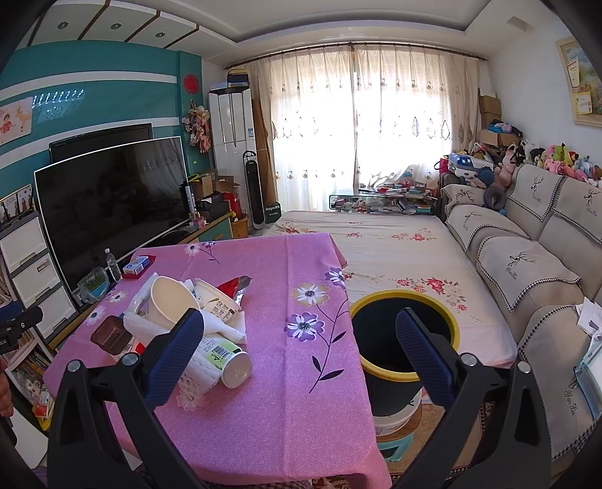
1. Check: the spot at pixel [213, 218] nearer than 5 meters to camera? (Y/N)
Y
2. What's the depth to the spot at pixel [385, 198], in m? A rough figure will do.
2.5
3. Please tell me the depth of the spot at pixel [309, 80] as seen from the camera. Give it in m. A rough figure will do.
2.3
